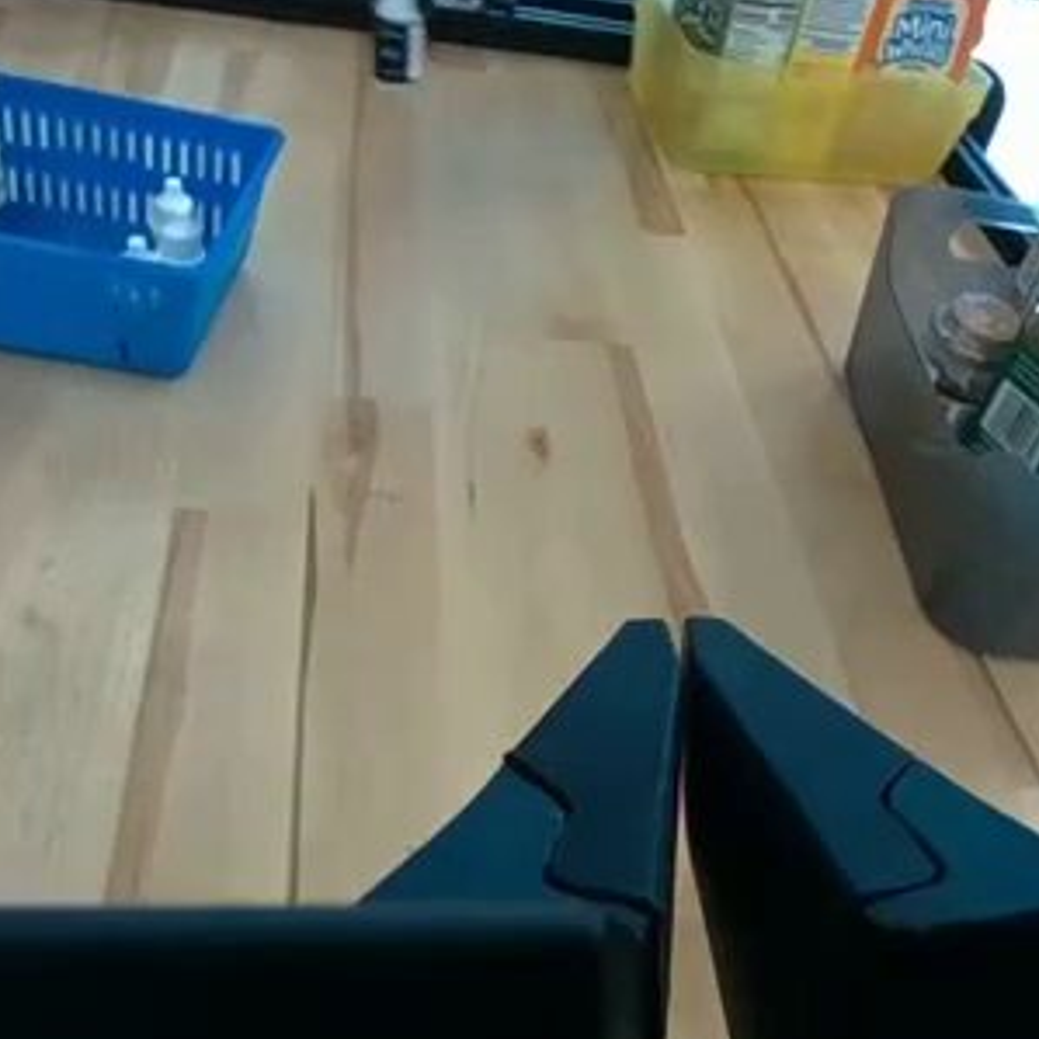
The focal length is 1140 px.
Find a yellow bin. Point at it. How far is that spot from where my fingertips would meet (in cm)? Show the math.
Where the fingertips would meet: pixel (702, 679), depth ≈ 10.9 cm
Yellow bin: pixel (741, 116), depth ≈ 61.0 cm
Ahead = object depth − fingertip depth = 61.0 − 10.9 = 50.1 cm
Right of the fingertips ≈ 7.0 cm
Down from the fingertips ≈ -21.8 cm
Straight-line distance = √(ahead² + right² + down²) = √(50.1² + 7.0² + (-21.8)²) = 55.1 cm
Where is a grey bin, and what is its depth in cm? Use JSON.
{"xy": [1033, 561], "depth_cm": 36.2}
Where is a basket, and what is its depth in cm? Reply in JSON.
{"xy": [22, 283], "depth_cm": 38.4}
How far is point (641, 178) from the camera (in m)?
0.612
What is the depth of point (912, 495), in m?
0.422
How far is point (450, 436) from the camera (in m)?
0.428
